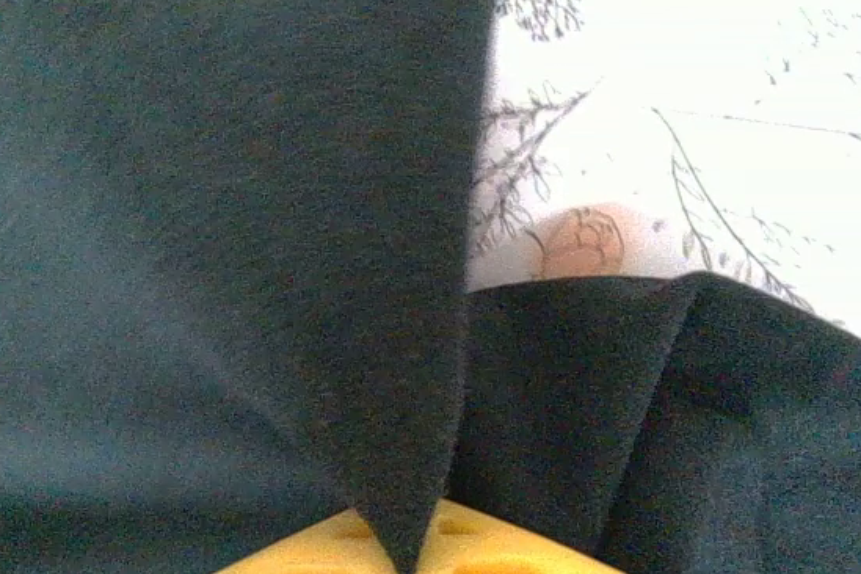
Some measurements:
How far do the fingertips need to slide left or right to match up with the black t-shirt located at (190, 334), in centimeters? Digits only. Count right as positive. -4.6
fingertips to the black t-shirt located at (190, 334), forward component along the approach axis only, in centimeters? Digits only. 4.7
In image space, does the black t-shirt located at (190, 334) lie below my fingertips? no
